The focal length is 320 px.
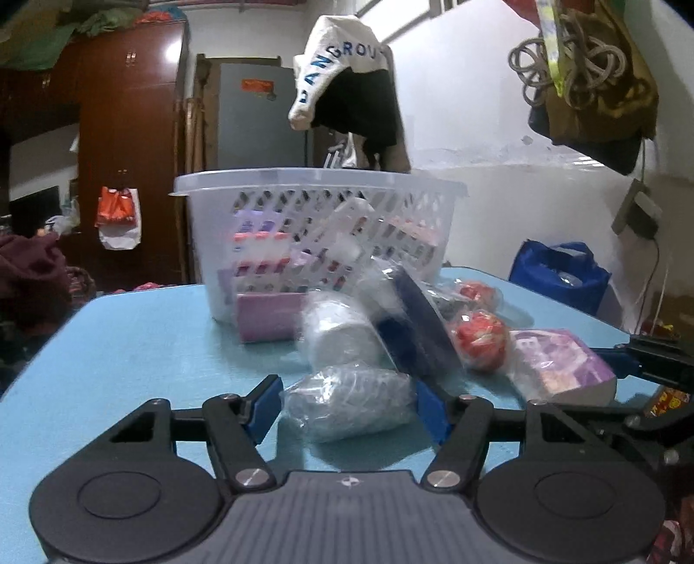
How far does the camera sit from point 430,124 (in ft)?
3.50

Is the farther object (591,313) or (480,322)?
(591,313)

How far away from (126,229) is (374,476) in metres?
2.39

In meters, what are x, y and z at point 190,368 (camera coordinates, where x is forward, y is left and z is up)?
(0.199, 0.106, -0.041)

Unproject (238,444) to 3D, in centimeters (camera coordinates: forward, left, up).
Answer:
(7.5, 2.8, -3.5)

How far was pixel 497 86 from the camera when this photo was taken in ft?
2.41

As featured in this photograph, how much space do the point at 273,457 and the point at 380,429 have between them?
0.163 feet

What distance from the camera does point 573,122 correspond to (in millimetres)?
396

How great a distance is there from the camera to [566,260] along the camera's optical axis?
0.65m

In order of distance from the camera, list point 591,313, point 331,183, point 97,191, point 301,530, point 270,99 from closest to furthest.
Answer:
point 301,530 → point 331,183 → point 591,313 → point 97,191 → point 270,99

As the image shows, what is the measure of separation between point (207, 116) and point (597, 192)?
9.020 feet

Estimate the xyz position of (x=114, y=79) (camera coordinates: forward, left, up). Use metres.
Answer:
(1.399, 1.661, 1.636)

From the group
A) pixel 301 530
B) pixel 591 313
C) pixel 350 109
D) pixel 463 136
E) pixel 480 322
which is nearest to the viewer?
pixel 301 530

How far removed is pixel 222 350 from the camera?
226 mm

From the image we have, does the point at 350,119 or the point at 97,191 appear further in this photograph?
the point at 97,191

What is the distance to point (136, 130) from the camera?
5.401 ft

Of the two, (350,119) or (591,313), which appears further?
(350,119)

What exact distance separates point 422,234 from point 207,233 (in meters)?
0.20

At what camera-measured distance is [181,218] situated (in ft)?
6.90

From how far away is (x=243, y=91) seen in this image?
210.3 centimetres

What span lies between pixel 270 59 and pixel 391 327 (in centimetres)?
308.5

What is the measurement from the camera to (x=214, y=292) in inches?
10.32

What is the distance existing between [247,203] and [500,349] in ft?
0.67
